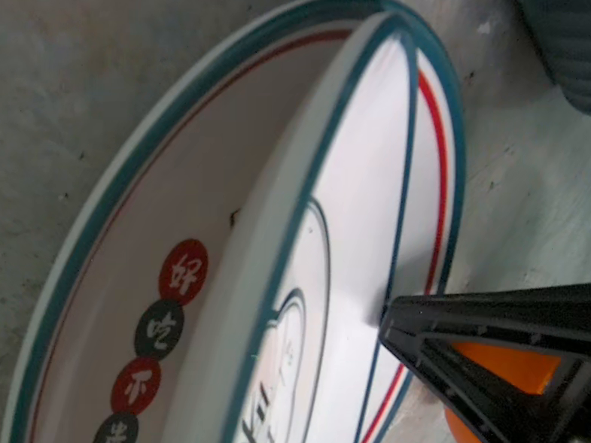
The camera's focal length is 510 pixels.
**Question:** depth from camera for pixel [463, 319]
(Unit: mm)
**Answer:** About 208 mm.

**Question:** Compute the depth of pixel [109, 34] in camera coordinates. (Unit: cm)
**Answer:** About 10.8 cm.

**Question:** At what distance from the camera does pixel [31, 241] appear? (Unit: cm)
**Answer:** About 10.2 cm.

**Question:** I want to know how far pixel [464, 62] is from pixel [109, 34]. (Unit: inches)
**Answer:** About 6.9 in.

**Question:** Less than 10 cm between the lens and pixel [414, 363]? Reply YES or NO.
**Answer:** NO.

